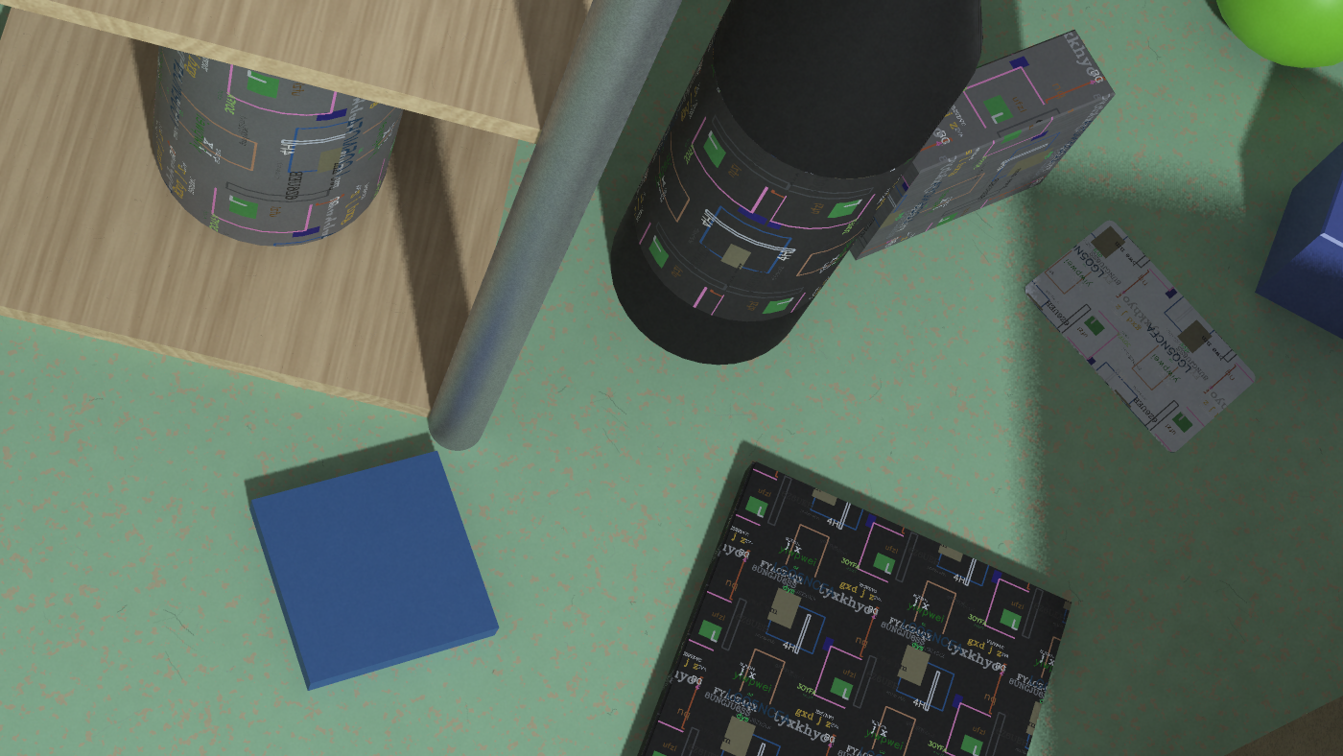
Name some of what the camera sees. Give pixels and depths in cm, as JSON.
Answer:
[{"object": "box", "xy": [994, 139], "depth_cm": 81.6}]

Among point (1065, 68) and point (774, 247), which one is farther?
point (1065, 68)

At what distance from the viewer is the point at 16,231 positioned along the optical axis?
0.783 meters

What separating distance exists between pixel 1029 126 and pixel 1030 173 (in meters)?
0.060

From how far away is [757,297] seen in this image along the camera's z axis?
78.4cm

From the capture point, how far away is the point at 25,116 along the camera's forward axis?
2.626 feet

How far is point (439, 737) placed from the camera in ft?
2.491

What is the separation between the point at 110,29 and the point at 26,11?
23.6cm

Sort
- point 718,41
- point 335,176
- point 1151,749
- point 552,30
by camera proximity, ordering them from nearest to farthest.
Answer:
point 552,30 < point 718,41 < point 335,176 < point 1151,749

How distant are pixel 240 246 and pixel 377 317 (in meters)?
0.054

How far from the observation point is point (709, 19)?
896mm

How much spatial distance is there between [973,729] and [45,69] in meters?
0.404

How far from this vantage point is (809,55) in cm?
66.1

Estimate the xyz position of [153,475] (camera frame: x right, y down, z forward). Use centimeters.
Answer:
(-17.6, 3.3, 77.0)

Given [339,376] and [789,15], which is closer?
[789,15]

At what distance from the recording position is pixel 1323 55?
91.9cm

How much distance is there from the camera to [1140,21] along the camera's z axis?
948mm

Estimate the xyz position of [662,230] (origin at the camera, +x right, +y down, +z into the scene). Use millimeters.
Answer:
(-3, -51, 781)
